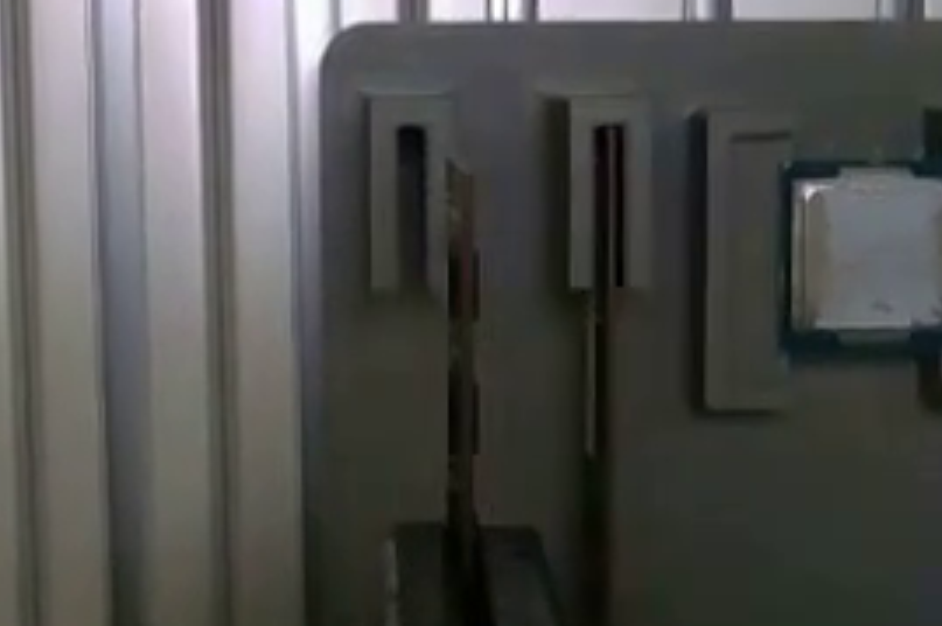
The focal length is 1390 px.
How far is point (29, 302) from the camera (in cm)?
27.9
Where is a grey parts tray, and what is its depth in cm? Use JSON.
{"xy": [898, 515], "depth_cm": 27.6}
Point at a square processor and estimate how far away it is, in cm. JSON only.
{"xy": [873, 229], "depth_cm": 26.0}
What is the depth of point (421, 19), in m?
0.275
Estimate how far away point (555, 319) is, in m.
0.270
